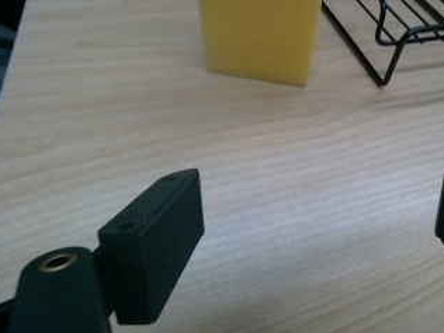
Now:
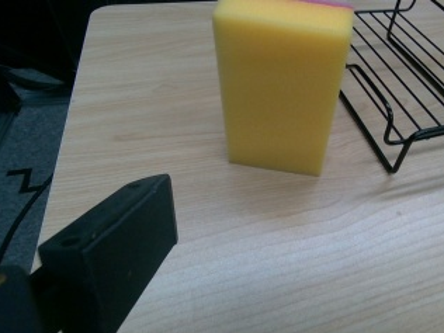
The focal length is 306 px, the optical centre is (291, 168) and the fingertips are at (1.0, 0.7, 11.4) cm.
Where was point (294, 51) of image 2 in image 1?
out of view
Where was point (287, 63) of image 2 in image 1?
out of view
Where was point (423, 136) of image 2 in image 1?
[415, 39]
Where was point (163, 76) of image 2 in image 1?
out of view
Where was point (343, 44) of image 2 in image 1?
out of view
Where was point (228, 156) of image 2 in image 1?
[206, 65]
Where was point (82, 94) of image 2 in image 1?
[38, 2]
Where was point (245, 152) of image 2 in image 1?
[224, 60]
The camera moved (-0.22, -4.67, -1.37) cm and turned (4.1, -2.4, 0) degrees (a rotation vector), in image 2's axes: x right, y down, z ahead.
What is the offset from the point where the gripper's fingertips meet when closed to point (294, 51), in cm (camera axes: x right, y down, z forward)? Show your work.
In image 1: out of view, so can't triangulate
Depth by eye: about 15.3 cm
Right of the camera = (x - centre x) * depth / focal length = (294 - 291) * 15.3 / 306 = 0.2 cm
Down from the camera = (y - centre y) * depth / focal length = (51 - 168) * 15.3 / 306 = -5.9 cm
Offset = (right, down, depth) - fingertips = (0.2, -5.9, 15.3) - (1.0, 0.7, 11.4) = (-0.8, -6.6, 3.9) cm
Between the fingers? no
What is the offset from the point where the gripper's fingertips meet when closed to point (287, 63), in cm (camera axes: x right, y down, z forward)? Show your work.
In image 1: out of view, so can't triangulate
Depth by eye: about 15.9 cm
Right of the camera = (x - centre x) * depth / focal length = (287 - 291) * 15.9 / 306 = -0.2 cm
Down from the camera = (y - centre y) * depth / focal length = (63 - 168) * 15.9 / 306 = -5.5 cm
Offset = (right, down, depth) - fingertips = (-0.2, -5.5, 15.9) - (1.0, 0.7, 11.4) = (-1.2, -6.2, 4.5) cm
Between the fingers? no
